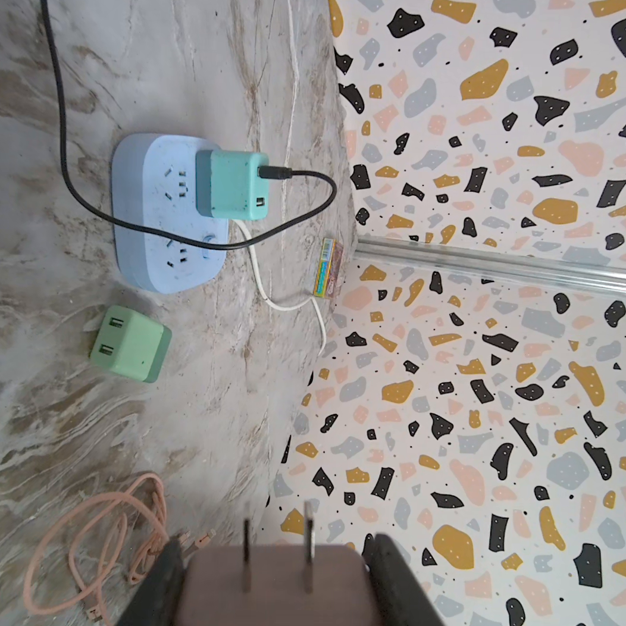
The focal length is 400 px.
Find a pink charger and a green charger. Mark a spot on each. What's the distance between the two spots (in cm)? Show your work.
Pink charger: at (272, 598), depth: about 7.7 cm
Green charger: at (131, 344), depth: about 26.4 cm
Offset across the image: about 10.0 cm
Depth offset = 26.4 - 7.7 = 18.7 cm
Straight-line distance = sqrt(offset across the image^2 + depth offset^2) = sqrt(10.0^2 + 18.7^2) = 21.2 cm
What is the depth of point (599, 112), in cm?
51.3
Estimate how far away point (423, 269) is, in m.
0.840
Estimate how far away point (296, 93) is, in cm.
45.0
